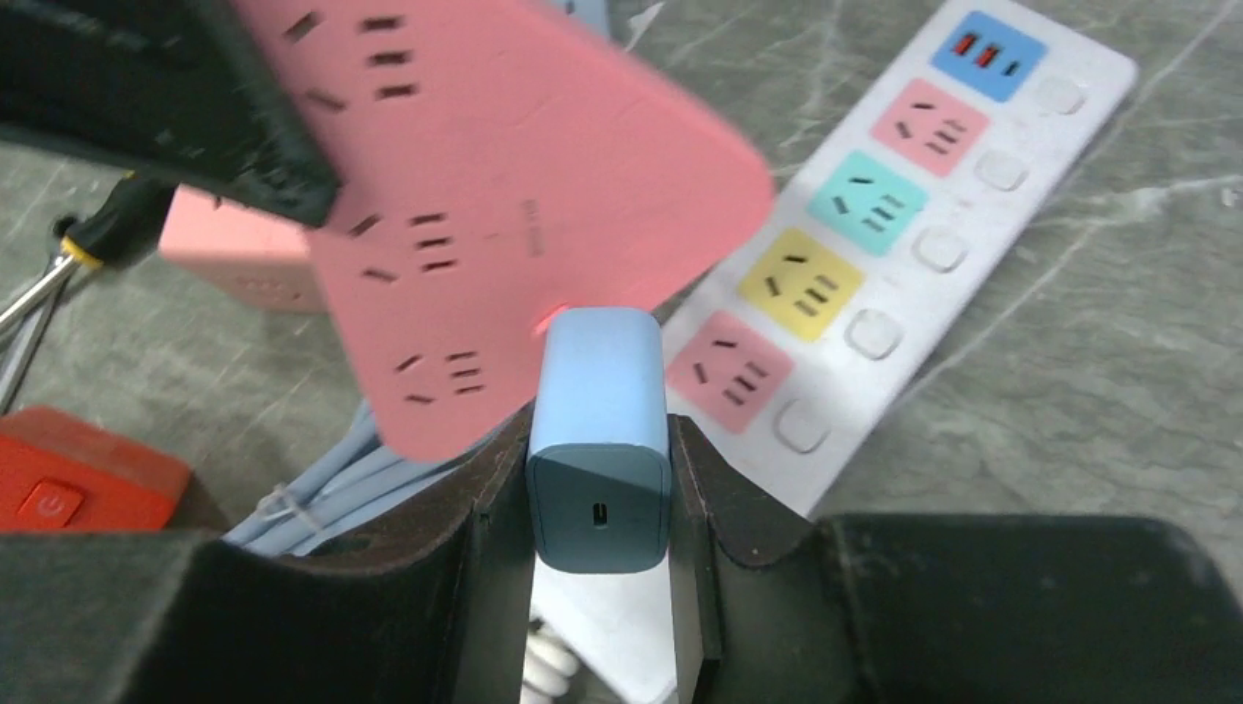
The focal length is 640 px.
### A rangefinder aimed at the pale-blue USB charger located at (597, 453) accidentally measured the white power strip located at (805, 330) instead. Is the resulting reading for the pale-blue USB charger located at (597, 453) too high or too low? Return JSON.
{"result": "too high"}

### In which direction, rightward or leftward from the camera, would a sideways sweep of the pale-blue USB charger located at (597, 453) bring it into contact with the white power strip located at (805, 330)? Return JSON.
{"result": "rightward"}

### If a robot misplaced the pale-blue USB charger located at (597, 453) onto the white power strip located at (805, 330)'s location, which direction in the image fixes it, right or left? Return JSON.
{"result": "left"}

